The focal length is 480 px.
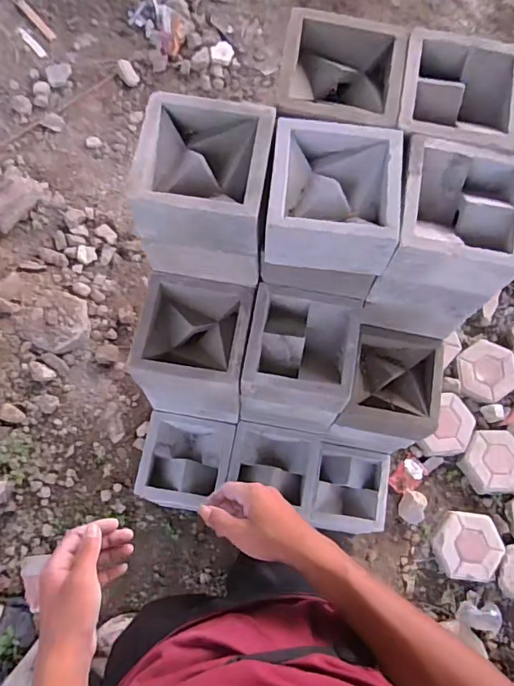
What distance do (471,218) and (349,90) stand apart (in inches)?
12.34

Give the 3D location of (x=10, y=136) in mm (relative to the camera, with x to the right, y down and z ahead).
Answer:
(-869, -707, 1911)

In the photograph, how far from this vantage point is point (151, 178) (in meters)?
0.816

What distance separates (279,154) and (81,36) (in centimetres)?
167.6

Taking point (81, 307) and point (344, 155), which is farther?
point (81, 307)

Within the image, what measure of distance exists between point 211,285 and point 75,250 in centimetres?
97.3

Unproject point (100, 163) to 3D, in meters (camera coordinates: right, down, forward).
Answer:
(-0.556, -0.620, 1.901)

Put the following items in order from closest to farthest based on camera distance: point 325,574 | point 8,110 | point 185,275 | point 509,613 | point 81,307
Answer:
point 325,574
point 185,275
point 509,613
point 81,307
point 8,110

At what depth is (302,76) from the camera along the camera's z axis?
2.968ft

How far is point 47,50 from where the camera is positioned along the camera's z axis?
203.7 cm

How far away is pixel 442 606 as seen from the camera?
1.338 meters

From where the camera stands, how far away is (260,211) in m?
0.773

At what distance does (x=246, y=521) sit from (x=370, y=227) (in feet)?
1.615

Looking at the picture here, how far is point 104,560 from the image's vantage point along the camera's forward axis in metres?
0.504

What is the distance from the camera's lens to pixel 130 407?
1567 millimetres

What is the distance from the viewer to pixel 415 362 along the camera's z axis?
1044 mm

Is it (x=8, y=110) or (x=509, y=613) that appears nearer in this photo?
(x=509, y=613)

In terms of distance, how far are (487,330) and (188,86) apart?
1.438 m

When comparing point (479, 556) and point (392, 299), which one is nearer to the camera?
point (392, 299)

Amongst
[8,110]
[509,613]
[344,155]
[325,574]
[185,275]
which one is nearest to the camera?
[325,574]

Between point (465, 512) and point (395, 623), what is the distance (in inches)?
46.67

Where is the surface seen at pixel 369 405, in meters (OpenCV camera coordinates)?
(0.235, 0.136, 0.992)

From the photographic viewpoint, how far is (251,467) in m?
1.126
